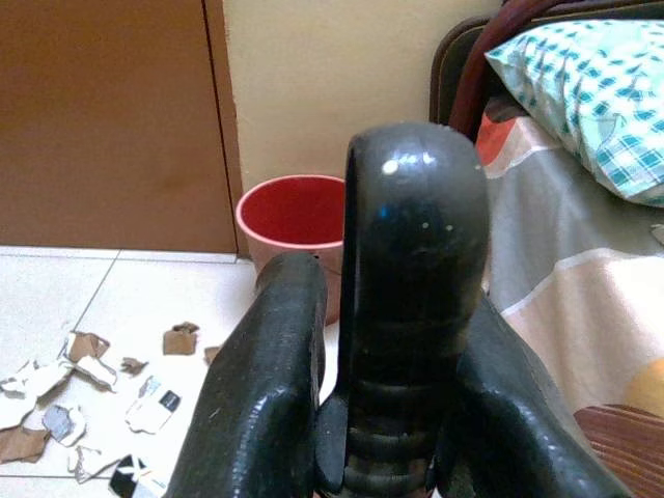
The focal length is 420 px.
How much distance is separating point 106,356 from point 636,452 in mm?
967

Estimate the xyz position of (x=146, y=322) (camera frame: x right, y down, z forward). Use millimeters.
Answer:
(-451, 192, 1026)

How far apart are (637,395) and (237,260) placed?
0.996m

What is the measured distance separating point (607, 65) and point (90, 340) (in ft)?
3.510

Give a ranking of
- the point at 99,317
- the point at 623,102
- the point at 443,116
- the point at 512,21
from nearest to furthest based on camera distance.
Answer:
the point at 623,102
the point at 512,21
the point at 443,116
the point at 99,317

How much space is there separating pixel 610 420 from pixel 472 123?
0.555 metres

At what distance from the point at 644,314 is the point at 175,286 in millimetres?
1013

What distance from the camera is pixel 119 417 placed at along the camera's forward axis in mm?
845

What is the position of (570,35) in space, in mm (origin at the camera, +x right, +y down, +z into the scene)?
(323, -283, 586)

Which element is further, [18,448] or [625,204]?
[18,448]

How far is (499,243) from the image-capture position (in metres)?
0.641

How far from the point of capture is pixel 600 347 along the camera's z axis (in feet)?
1.378

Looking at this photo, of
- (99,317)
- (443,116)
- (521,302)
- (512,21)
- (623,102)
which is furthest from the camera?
(99,317)

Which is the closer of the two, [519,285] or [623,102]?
[623,102]

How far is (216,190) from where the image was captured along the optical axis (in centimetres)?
106.2

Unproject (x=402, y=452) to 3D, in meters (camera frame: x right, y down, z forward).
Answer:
(0.011, 0.034, 0.068)

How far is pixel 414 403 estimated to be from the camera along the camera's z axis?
63mm

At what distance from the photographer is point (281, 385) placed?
57mm

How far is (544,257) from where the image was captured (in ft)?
1.742

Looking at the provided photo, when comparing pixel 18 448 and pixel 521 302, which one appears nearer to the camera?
pixel 521 302

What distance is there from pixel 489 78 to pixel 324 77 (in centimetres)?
32.7

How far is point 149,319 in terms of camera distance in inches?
40.73

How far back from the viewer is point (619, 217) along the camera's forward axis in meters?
0.459
